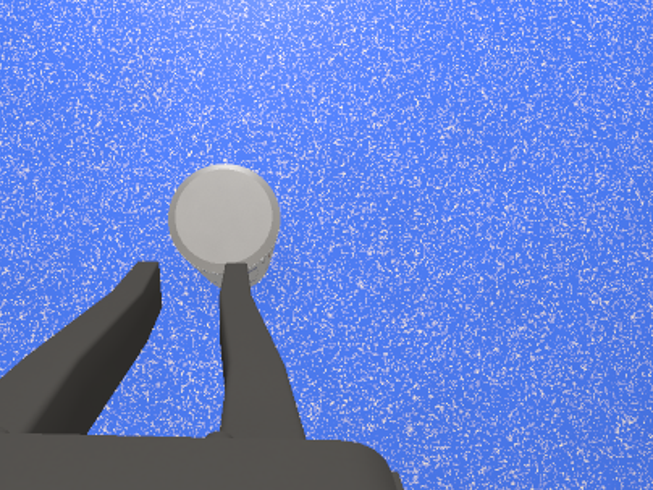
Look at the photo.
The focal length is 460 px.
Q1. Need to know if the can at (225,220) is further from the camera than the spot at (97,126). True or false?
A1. False

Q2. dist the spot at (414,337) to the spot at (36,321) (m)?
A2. 0.276 metres

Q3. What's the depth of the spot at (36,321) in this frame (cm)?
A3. 30.8 centimetres

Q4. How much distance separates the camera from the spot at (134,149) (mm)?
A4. 340 millimetres

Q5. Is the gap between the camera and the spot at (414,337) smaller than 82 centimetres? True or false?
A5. True

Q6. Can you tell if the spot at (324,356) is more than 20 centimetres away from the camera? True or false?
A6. True

